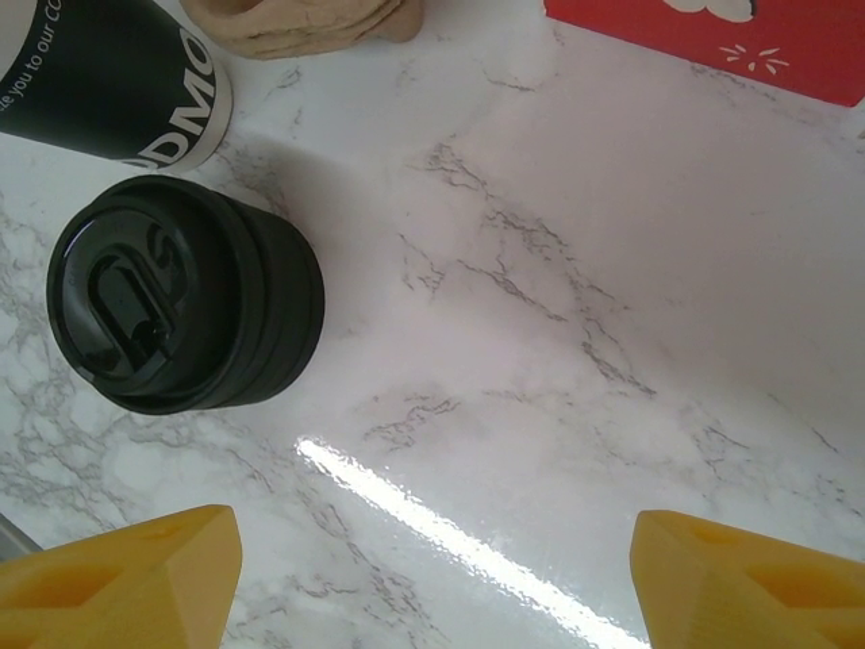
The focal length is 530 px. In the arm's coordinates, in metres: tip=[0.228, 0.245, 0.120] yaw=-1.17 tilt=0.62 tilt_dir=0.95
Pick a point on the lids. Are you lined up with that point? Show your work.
Lids: pixel (183, 290)
Spot straight below the gripper: (540, 451)
Offset right in the image: about -0.107 m
Offset up in the image: about 0.056 m
Image right, in the arm's axes = (cos(yaw), sin(yaw)) = (cos(-1.17), sin(-1.17)) = (0.390, -0.921)
Image up, in the arm's axes = (-sin(yaw), cos(yaw)) = (0.921, 0.390)
Move = offset right * image right + offset up * image up = -0.107 * (0.390, -0.921) + 0.056 * (0.921, 0.390) = (0.010, 0.120) m
Goal = tip + move = (0.228, 0.245) + (0.010, 0.120) = (0.238, 0.365) m
Distance to move = sqrt(0.010^2 + 0.120^2) = 0.120 m
Lined up (within 0.02 m)? 0.120 >= 0.02, so no
